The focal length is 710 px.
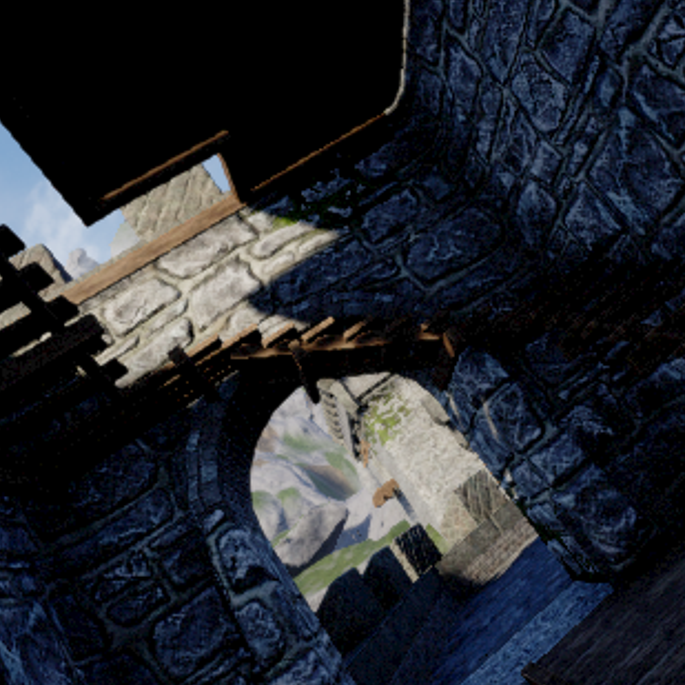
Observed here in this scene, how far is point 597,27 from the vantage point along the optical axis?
4953mm

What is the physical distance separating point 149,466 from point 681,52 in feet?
20.7

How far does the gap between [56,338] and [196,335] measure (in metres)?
2.23

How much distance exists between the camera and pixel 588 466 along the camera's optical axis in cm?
729

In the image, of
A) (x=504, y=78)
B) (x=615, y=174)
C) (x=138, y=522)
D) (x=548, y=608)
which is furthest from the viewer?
(x=548, y=608)

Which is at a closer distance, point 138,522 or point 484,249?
point 138,522

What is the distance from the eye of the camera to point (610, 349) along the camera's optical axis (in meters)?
7.74

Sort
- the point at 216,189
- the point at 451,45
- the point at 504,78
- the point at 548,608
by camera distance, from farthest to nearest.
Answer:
the point at 216,189 > the point at 548,608 > the point at 451,45 > the point at 504,78

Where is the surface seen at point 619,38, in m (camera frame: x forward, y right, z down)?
(4.82, 2.06, -2.25)

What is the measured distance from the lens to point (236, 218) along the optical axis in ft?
28.2

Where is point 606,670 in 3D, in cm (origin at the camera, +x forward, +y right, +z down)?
(543, 199, 240)

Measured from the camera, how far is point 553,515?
805cm

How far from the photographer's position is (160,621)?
24.1 ft

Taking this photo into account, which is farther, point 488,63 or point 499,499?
point 499,499

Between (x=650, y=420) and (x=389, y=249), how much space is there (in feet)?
11.5

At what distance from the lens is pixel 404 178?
8.67 metres

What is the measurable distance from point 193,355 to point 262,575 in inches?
87.1

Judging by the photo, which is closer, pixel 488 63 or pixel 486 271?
pixel 488 63

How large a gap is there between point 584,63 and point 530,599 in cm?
819

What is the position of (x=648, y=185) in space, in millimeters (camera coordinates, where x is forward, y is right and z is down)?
(5571, 2569, -1322)

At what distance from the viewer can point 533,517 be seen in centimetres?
895

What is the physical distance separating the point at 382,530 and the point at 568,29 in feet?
267

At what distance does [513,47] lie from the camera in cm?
605
